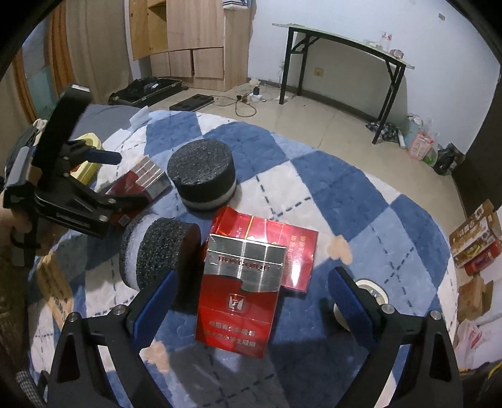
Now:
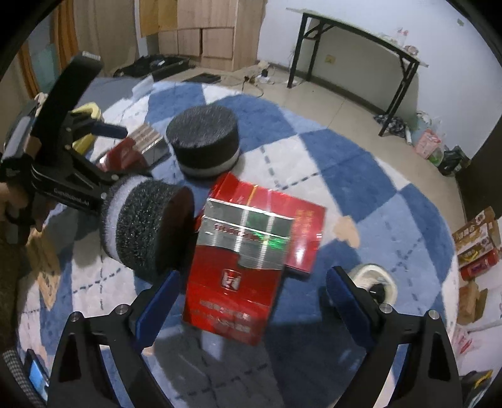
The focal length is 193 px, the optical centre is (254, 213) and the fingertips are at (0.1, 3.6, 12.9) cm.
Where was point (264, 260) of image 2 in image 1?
[263, 284]
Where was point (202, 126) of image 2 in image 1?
[200, 163]
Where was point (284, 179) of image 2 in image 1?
[278, 205]
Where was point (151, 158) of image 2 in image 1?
[154, 192]
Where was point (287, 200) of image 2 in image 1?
[282, 228]
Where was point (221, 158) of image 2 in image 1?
[220, 191]
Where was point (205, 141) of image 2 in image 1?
[204, 178]
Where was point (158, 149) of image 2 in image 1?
[160, 183]
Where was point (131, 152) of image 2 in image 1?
[135, 186]
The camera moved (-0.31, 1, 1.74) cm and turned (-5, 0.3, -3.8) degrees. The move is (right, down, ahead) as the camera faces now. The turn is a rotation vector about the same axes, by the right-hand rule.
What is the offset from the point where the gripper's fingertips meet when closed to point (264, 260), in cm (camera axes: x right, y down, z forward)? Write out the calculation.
In image 1: (263, 284)
Lens distortion: small
Without the rotation = (263, 284) rotated by (5, -0.3, 3.8) degrees = (258, 266)
Parallax in x = 258 - 264 = -6 px, too small to triangulate
Depth ≈ 11.0 cm
Right of the camera = (x - centre x) · depth / focal length = (264 - 254) · 11.0 / 193 = 0.6 cm
Down from the camera = (y - centre y) · depth / focal length = (260 - 213) · 11.0 / 193 = 2.7 cm
Offset = (right, down, depth) - fingertips = (0.6, 2.7, 11.0) - (0.1, 3.6, 12.9) = (0.5, -0.9, -1.9) cm
Between the fingers? maybe
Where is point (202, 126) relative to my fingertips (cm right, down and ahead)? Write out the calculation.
In image 1: (200, 163)
Lens distortion: too large to triangulate
Depth ≈ 15.7 cm
Right of the camera ≈ -4.6 cm
Down from the camera ≈ -7.8 cm
Offset = (right, down, depth) - fingertips = (-4.6, -7.8, 15.7) - (0.1, 3.6, 12.9) = (-4.7, -11.4, 2.8) cm
Between the fingers? no
